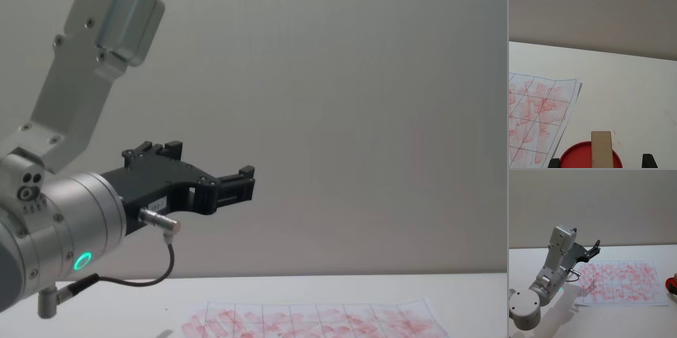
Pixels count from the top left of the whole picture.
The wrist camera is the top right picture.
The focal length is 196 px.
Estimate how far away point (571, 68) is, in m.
0.30
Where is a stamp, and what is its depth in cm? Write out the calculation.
Pixel: (601, 161)
Edges: (592, 161), (613, 161)
Size in pixels = 613 − 592 = 21 px
True size ≈ 1.7 cm
Distance from the camera = focal length × true size / size in pixels = 196 × 1.7 / 21 = 15.9 cm
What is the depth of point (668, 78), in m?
0.28
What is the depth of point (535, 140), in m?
0.22
